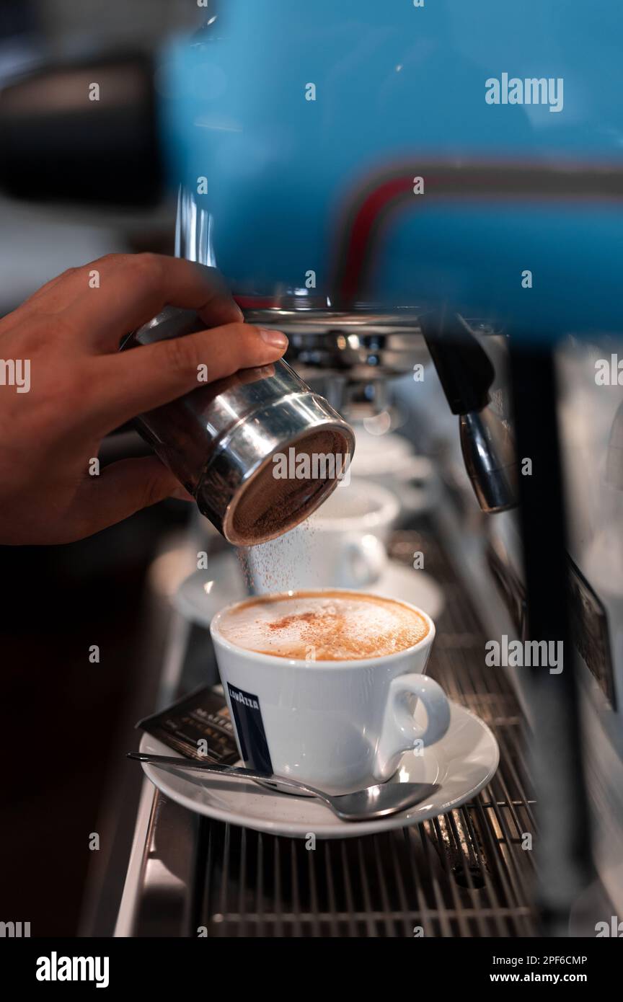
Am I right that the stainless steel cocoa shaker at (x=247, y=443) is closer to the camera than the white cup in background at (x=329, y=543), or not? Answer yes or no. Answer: yes
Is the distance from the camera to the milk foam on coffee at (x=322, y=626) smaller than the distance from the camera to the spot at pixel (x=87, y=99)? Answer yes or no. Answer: no
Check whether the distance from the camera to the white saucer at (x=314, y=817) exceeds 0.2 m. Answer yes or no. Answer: yes
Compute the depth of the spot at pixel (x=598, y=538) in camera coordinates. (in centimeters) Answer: 58.2
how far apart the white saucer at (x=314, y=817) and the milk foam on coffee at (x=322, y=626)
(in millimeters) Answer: 94
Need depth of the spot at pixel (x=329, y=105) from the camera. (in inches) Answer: 14.4
